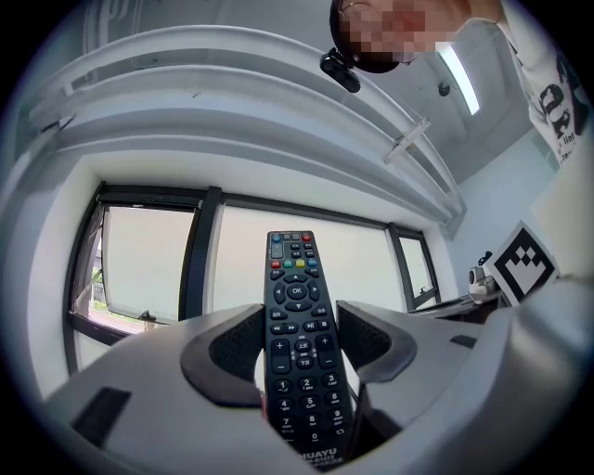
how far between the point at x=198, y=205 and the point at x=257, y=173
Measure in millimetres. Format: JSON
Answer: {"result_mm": 385}
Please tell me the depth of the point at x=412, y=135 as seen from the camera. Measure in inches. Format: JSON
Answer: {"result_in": 24.9}
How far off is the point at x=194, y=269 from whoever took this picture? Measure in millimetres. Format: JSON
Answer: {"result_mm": 550}
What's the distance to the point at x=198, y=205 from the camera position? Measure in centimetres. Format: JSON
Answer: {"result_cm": 68.4}
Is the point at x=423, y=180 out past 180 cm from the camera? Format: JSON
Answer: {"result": false}
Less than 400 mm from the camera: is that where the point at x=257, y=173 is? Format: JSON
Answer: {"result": false}
